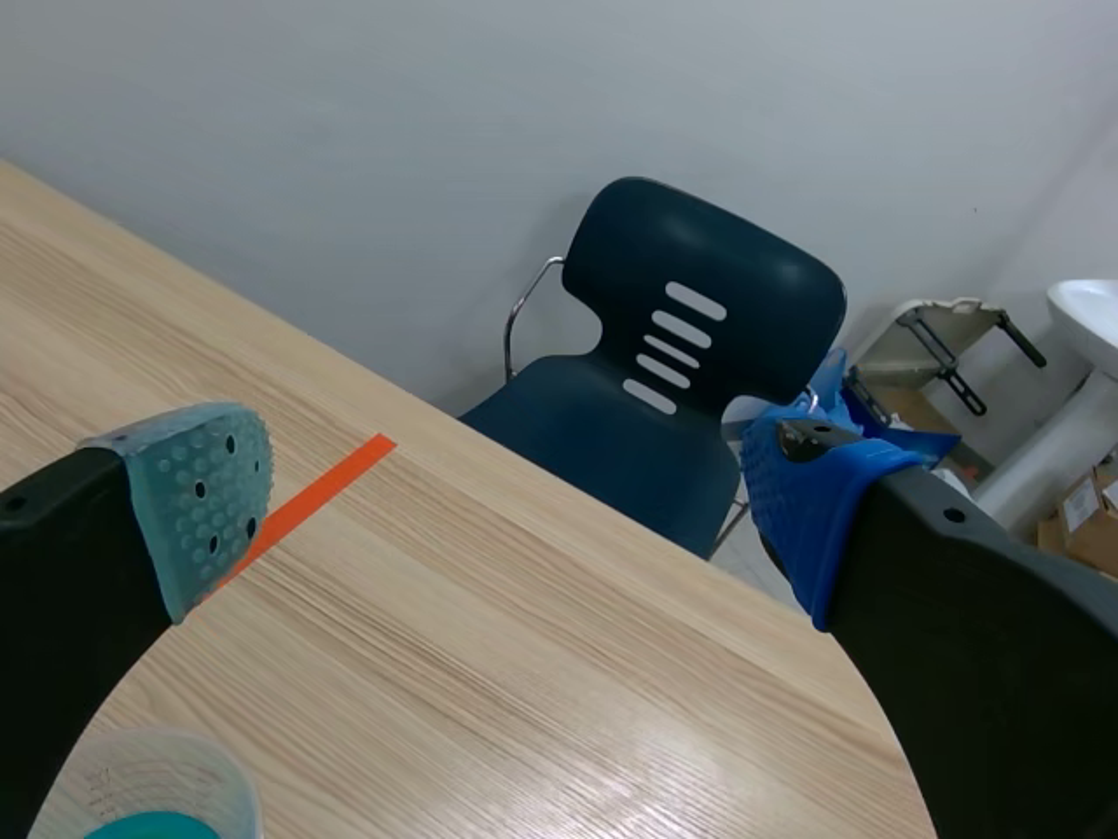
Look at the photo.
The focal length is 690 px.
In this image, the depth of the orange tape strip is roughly 47.2 centimetres.
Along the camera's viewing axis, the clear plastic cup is 27.7 centimetres out.
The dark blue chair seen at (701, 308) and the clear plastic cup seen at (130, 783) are 109.6 centimetres apart.
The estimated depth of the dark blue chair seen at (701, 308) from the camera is 123.0 centimetres.
